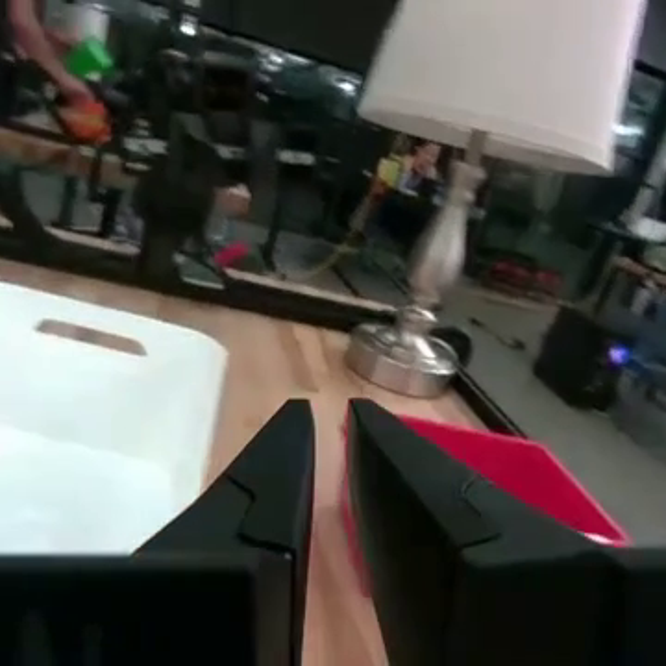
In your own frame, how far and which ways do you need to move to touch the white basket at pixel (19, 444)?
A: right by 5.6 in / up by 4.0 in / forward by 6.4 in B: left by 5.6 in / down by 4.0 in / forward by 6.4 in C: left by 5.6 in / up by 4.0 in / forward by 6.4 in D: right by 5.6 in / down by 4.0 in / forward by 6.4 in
B
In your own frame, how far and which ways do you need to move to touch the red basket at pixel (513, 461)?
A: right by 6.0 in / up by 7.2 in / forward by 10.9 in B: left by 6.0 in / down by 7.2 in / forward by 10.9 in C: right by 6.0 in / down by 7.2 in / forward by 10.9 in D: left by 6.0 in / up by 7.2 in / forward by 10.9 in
C
